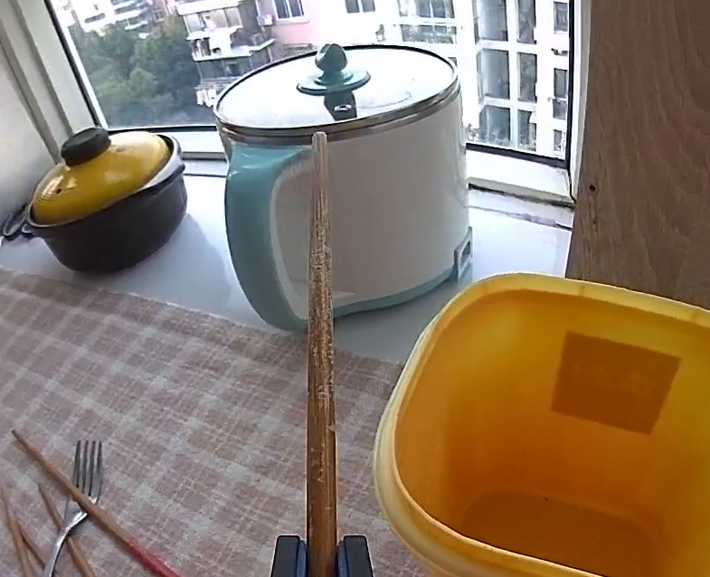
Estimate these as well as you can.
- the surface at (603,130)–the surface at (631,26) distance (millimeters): 75
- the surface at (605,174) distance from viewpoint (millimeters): 344
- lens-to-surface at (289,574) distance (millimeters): 94
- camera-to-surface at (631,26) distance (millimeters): 284
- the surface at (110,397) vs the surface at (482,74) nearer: surface at (110,397)
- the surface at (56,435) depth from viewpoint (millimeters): 359
